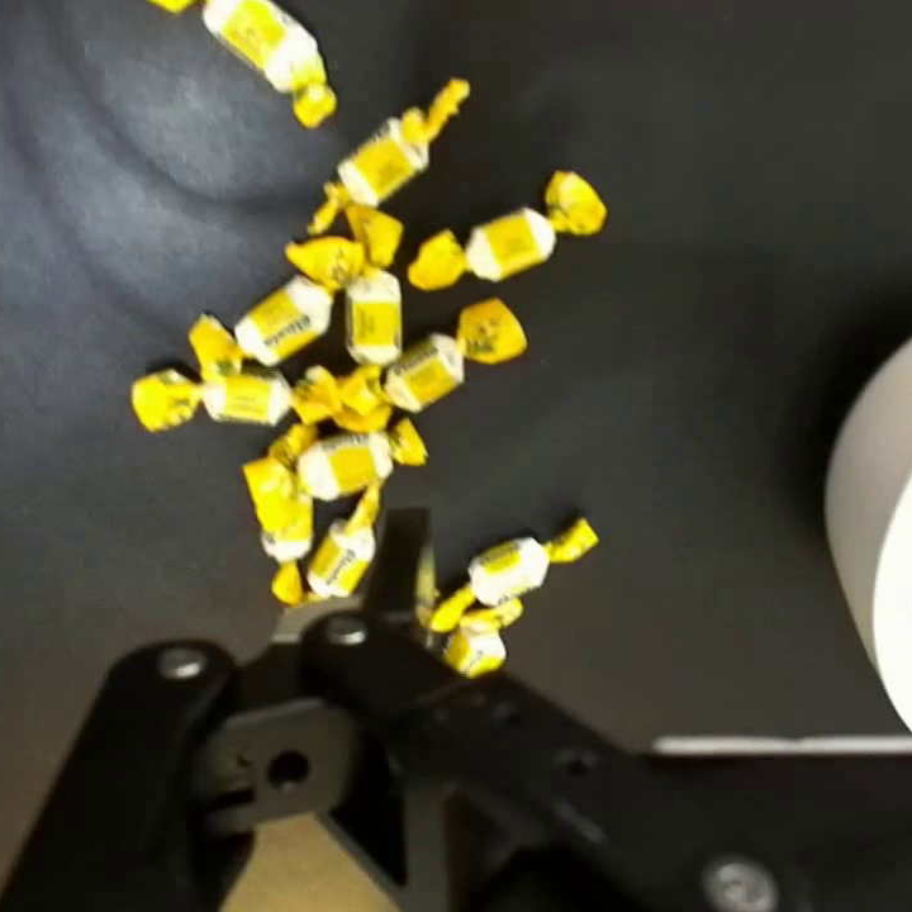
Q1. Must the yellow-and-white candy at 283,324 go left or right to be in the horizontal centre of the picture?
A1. right

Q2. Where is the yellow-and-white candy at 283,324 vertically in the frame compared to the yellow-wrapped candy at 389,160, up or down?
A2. down

